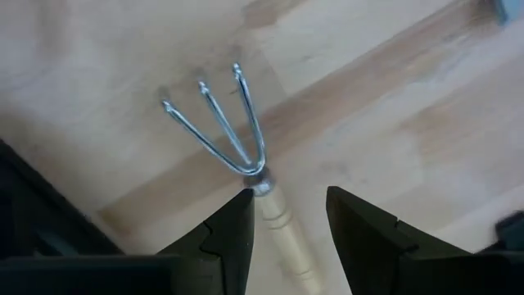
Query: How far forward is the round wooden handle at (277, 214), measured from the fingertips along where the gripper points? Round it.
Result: About 4 cm.
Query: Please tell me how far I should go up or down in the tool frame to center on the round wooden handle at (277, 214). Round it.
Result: Down: 3 cm.
